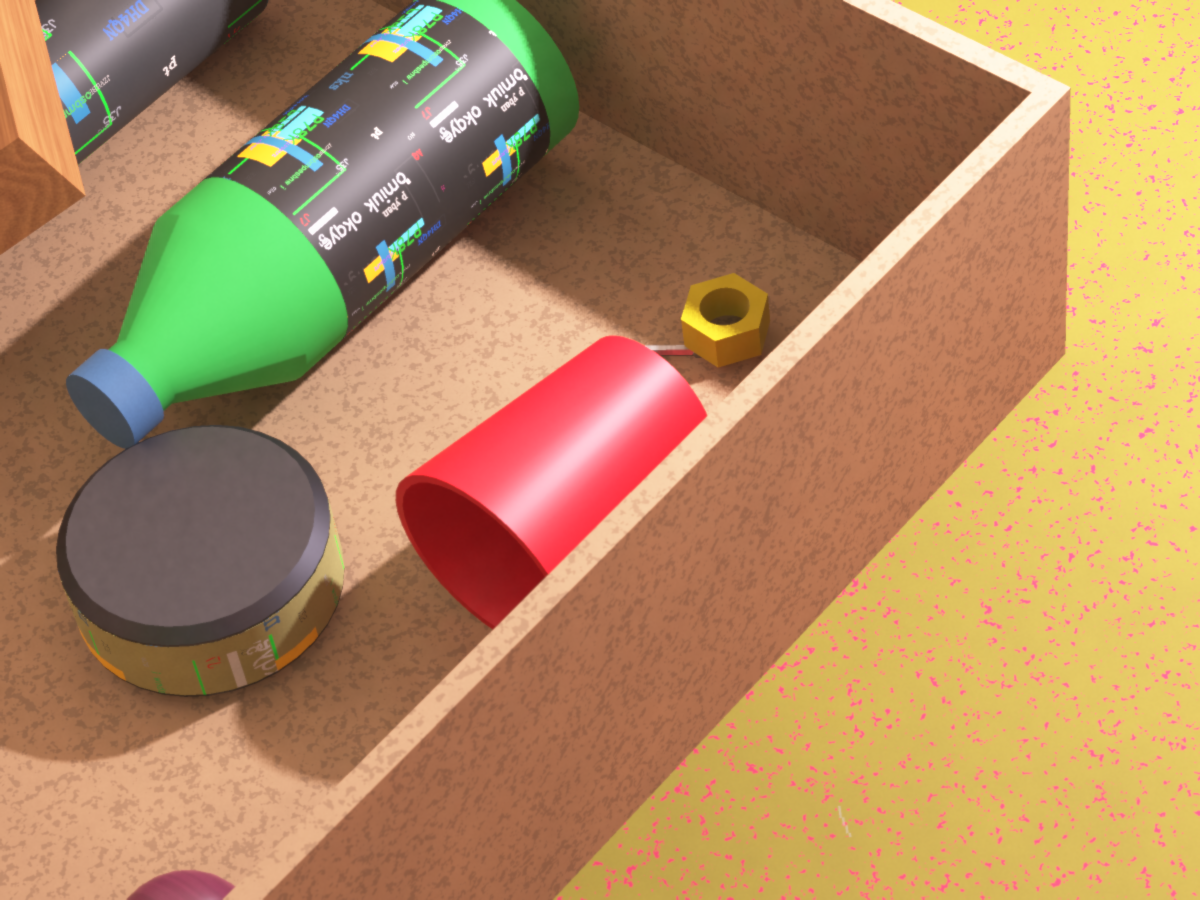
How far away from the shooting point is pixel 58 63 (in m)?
1.08

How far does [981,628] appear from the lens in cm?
95.8

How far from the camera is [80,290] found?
3.546 ft

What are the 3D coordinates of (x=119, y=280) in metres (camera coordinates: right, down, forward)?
(-0.164, -0.058, 1.082)

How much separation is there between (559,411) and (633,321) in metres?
0.11

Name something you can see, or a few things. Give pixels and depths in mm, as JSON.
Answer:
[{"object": "nut", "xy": [724, 303], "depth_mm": 1035}, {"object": "cup", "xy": [544, 473], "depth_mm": 926}]

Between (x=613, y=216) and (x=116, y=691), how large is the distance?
0.24 metres

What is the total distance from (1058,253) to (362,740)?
262mm

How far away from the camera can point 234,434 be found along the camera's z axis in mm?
987

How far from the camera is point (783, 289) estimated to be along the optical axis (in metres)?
1.05

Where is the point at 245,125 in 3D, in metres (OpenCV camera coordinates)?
(-0.126, -0.115, 1.124)

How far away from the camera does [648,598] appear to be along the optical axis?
0.87 m

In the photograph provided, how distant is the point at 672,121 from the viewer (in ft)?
3.53

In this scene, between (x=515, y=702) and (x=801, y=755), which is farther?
(x=801, y=755)

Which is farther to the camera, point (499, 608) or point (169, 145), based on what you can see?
point (169, 145)

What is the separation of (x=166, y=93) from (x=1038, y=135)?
35.5cm

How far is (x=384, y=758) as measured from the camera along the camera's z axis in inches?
31.69

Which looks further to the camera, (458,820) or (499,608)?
(499,608)
